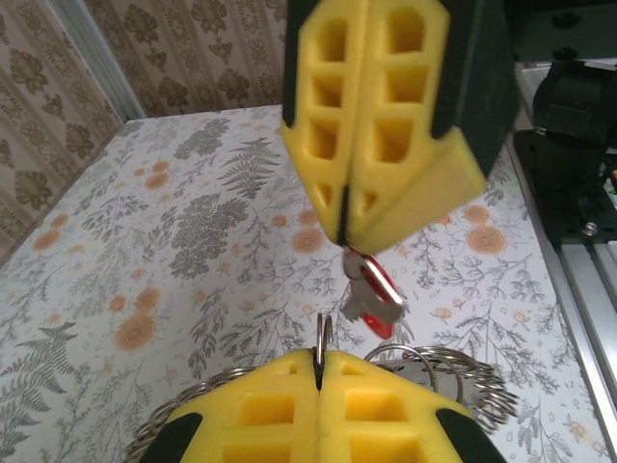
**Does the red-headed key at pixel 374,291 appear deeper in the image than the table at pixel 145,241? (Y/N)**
N

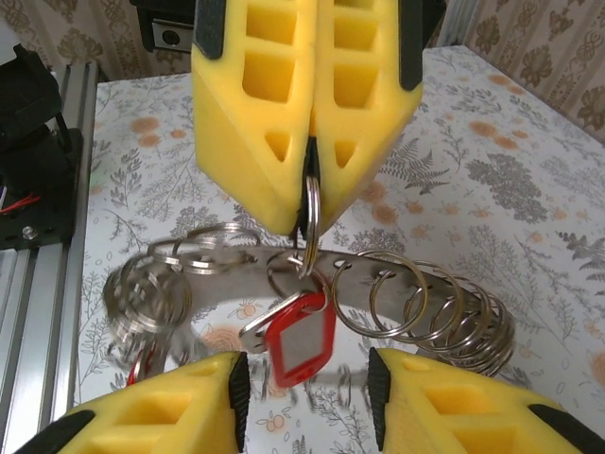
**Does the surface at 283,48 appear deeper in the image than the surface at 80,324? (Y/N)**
N

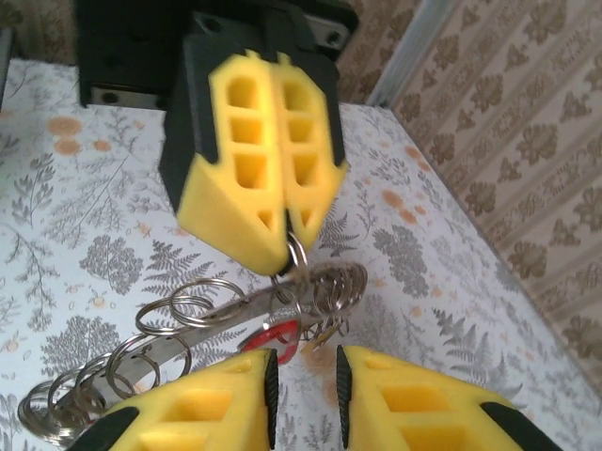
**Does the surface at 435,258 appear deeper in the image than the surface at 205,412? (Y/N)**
Y

